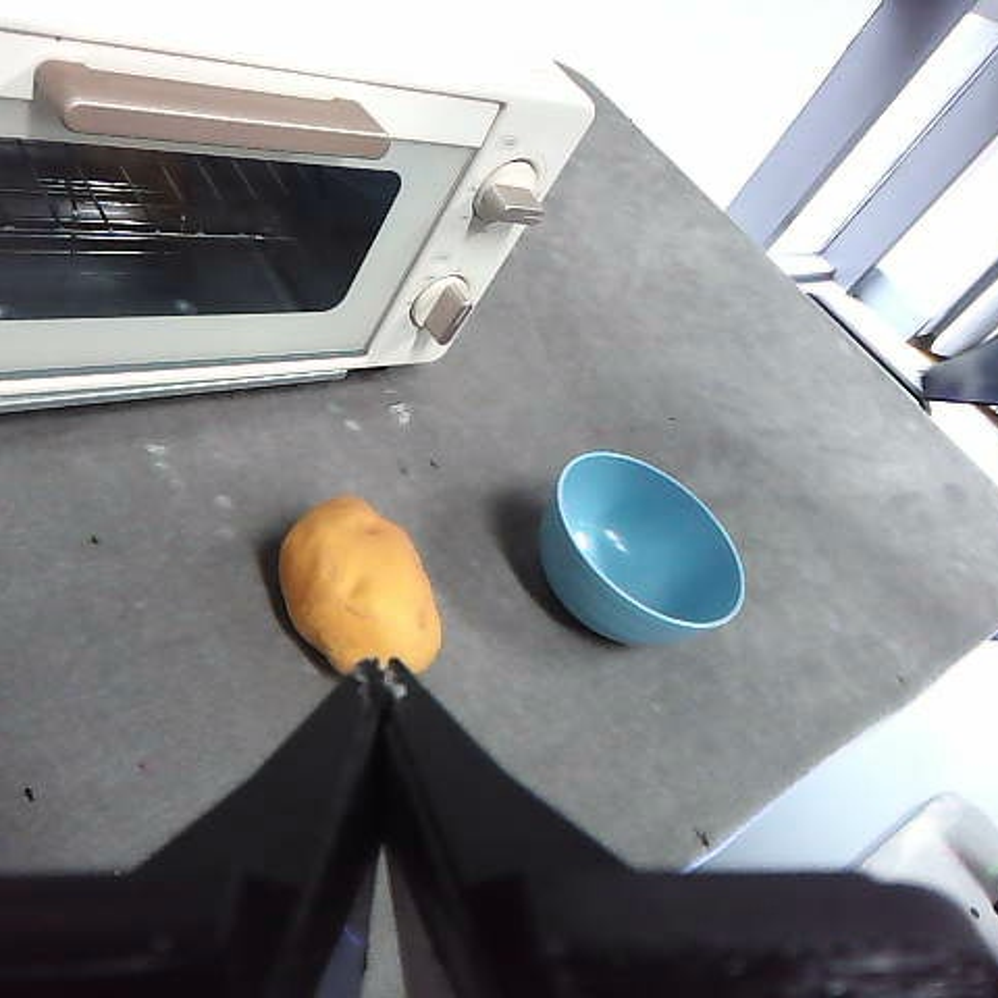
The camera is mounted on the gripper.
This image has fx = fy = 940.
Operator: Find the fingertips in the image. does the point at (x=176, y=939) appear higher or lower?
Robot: lower
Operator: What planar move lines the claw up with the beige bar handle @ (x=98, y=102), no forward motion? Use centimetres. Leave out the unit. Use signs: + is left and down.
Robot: 9.2, -8.4
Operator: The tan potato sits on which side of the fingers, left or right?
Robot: left
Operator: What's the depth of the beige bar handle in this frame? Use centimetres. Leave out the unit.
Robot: 30.8
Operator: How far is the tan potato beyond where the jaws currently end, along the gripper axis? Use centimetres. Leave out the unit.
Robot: 27.5
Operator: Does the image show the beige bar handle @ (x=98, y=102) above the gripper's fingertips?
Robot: yes
